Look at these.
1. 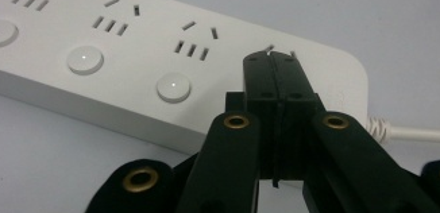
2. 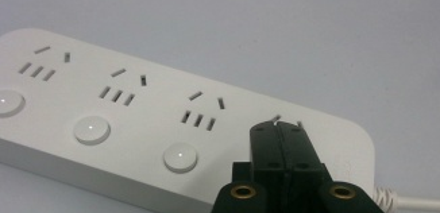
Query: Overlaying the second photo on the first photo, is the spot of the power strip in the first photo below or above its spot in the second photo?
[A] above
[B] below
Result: A
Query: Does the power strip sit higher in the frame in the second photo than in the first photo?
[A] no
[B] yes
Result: A
